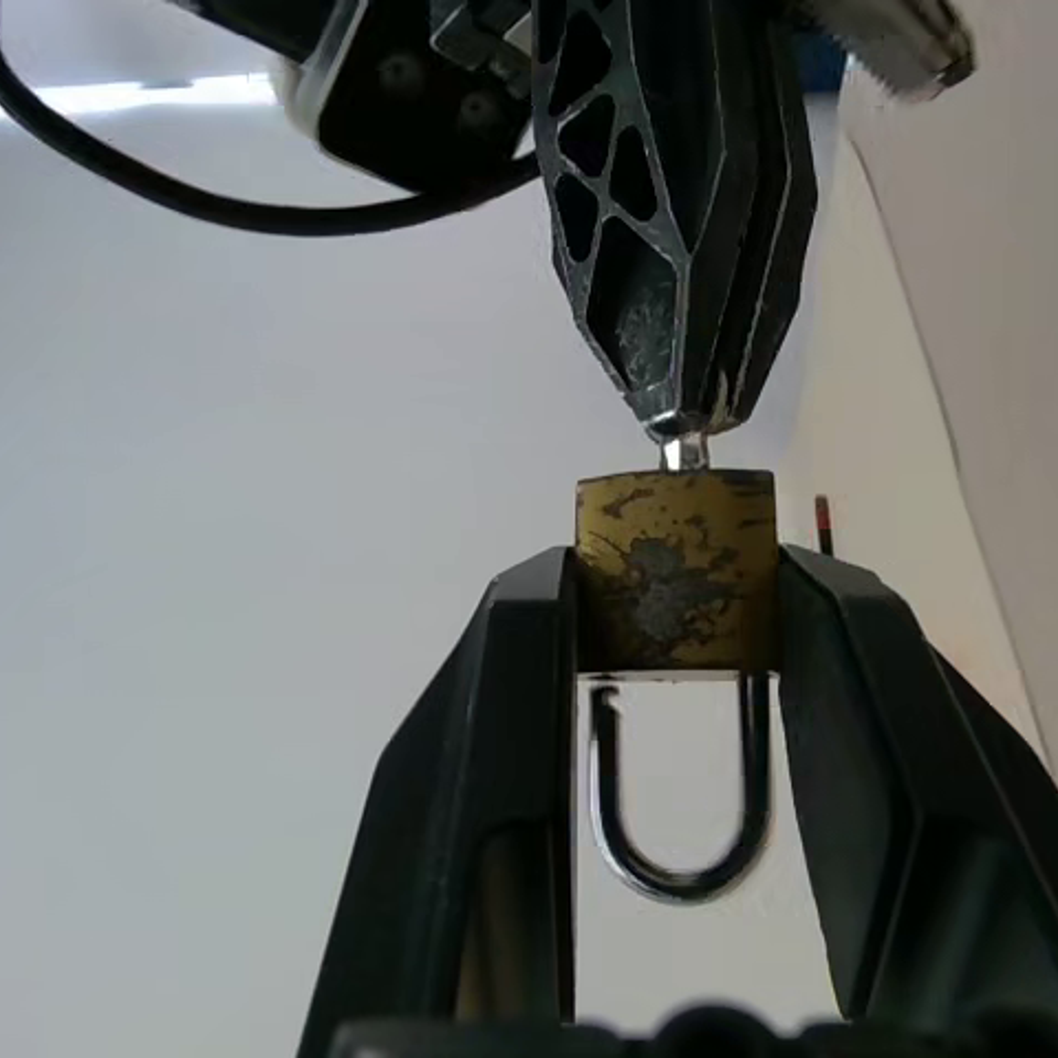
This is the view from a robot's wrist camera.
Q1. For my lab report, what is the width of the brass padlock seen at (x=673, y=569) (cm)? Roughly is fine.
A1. Around 2 centimeters

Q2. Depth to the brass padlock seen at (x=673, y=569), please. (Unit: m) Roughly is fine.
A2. Around 0.09 meters

